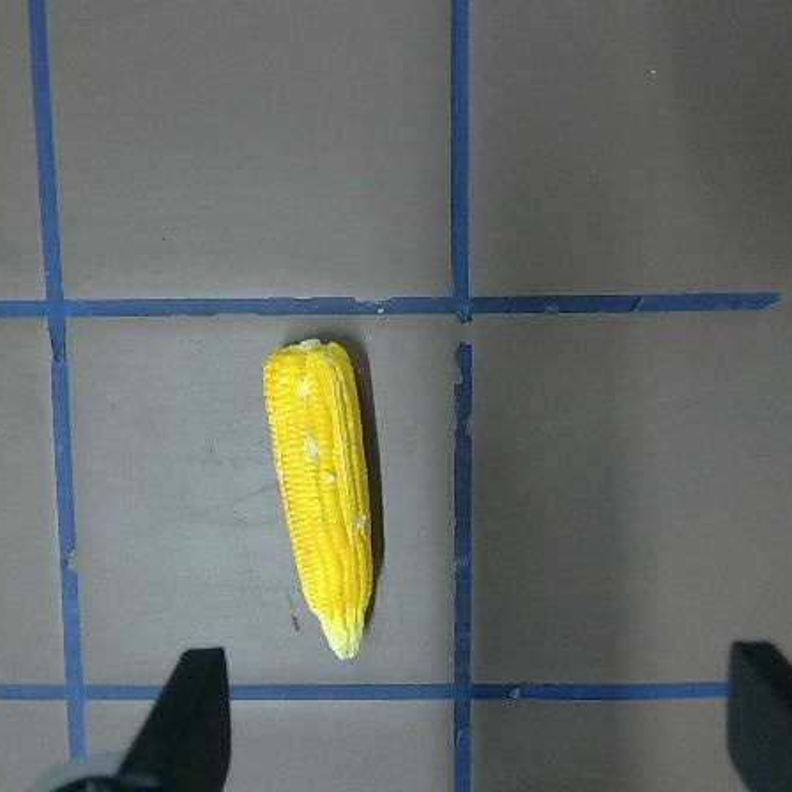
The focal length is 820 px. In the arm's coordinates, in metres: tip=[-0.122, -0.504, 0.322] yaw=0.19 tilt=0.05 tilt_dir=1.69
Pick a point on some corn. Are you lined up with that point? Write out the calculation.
Corn: at (310, 377)
Spot straight below the gripper: (431, 429)
Offset right in the image ~ -0.066 m
Offset up in the image ~ 0.037 m
Image right, in the arm's axes = (cos(yaw), sin(yaw)) = (cos(0.19), sin(0.19)) = (0.982, 0.189)
Image up, in the arm's axes = (-sin(yaw), cos(yaw)) = (-0.189, 0.982)
Move = offset right * image right + offset up * image up = -0.066 * (0.982, 0.189) + 0.037 * (-0.189, 0.982) = (-0.072, 0.024) m
Goal = tip + move = (-0.122, -0.504) + (-0.072, 0.024) = (-0.194, -0.480) m
Distance to move = sqrt((-0.072)**2 + 0.024**2) = 0.076 m
Lined up (within 0.02 m)? 0.076 >= 0.02, so no
